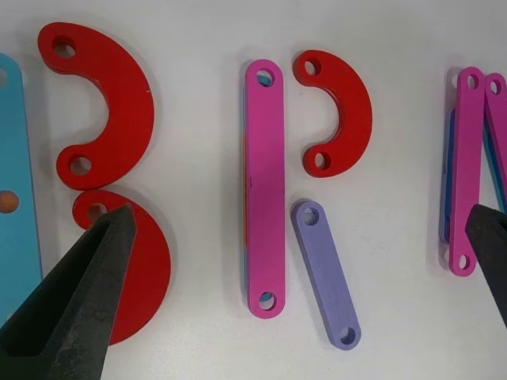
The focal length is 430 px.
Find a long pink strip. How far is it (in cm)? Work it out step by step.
Position in the image: (469, 92)
Endpoints: (460, 276), (471, 67)
Size in pixels = √((471 − 460)² + (276 − 67)²) = 209 px
Real size ≈ 13.1 cm
Depth = focal length × real size / size in pixels = 430 × 13.1 / 209 = 27.0 cm
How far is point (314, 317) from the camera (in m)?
0.243
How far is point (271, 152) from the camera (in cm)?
21.8
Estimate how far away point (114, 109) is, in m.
0.193
